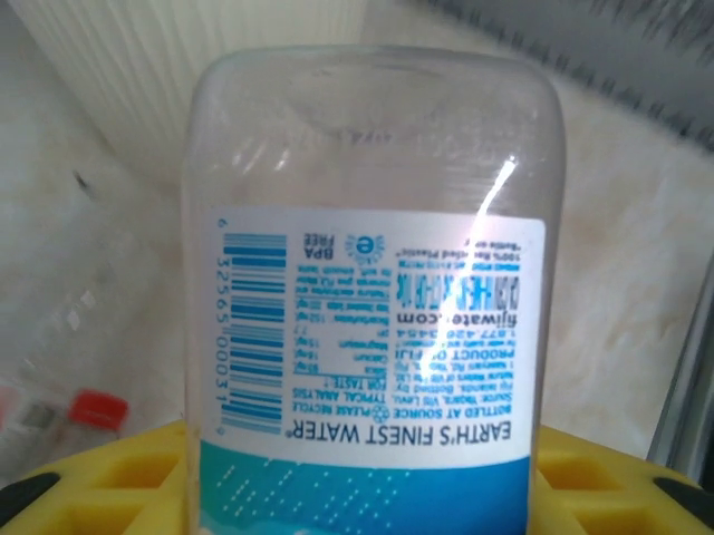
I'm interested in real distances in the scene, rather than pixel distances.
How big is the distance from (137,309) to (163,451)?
0.886 ft

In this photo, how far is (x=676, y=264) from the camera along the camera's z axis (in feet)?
1.216

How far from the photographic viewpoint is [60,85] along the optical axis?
395mm

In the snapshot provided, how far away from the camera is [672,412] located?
31.4 centimetres

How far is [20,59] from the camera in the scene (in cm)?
40.3

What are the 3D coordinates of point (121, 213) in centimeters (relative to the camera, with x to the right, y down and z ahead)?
(-18.0, -4.6, 34.4)

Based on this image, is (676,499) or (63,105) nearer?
(676,499)

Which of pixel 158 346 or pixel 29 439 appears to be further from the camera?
pixel 158 346

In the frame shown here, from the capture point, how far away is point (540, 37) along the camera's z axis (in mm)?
514

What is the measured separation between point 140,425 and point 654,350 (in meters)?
0.375

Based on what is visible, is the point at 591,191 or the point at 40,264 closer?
the point at 40,264

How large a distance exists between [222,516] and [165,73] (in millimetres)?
241

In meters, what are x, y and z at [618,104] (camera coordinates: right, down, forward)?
(0.322, -0.200, 0.519)

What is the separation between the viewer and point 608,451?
0.072 meters

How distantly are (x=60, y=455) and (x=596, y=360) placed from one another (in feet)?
1.198

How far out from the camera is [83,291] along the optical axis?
1.031 feet

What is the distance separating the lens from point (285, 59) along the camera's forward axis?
0.200 feet
